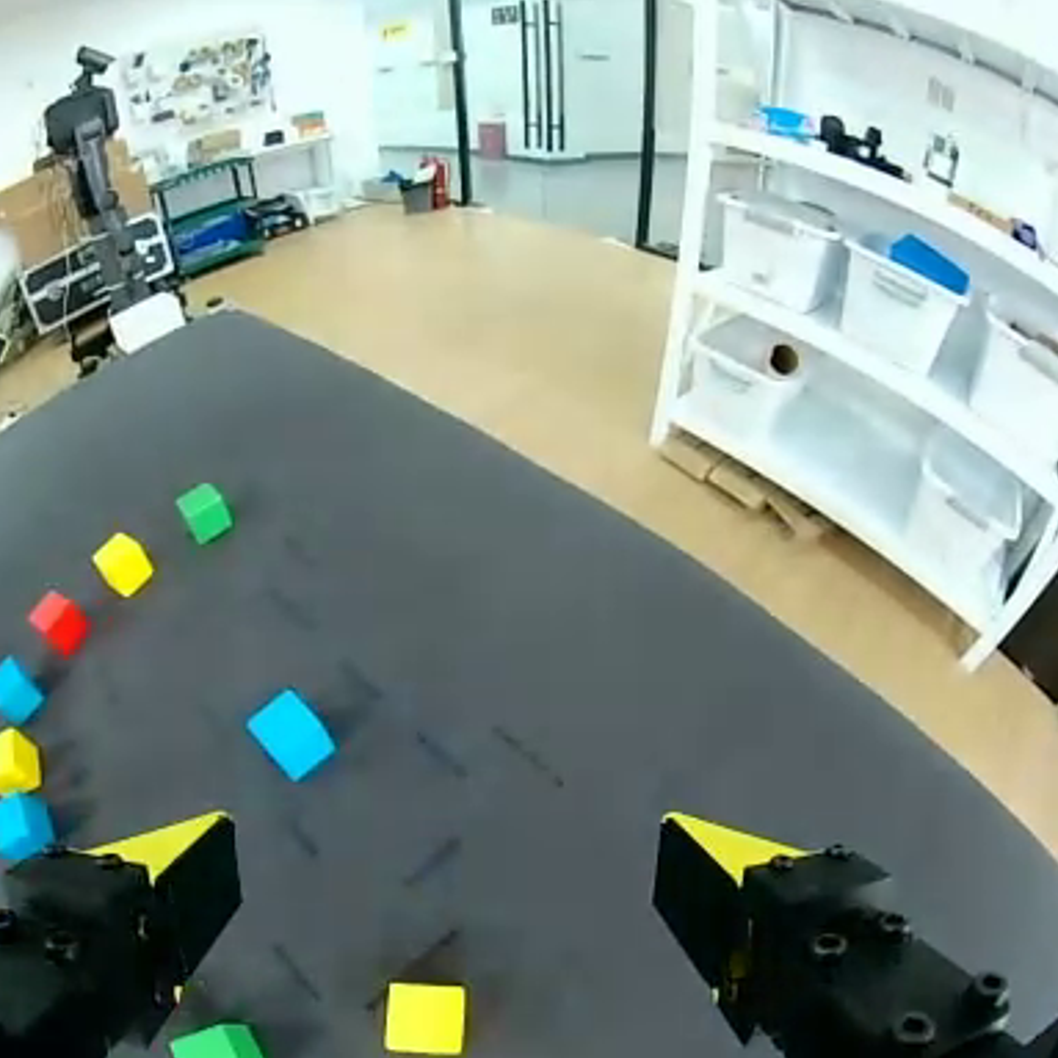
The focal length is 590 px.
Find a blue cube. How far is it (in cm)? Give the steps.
Position in the image: (288, 730)
Opposite edges: (263, 705), (322, 764)
Apparent size = √((322 - 263)² + (764 - 705)²) = 83 px
Real size ≈ 4.3 cm
Distance from the camera = focal length × real size / apparent size = 590 × 4.3 / 83 = 30.6 cm
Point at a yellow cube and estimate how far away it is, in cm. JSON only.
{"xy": [426, 1015], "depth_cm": 19.5}
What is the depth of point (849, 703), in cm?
30.2
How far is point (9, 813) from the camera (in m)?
0.24
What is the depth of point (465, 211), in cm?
323.2
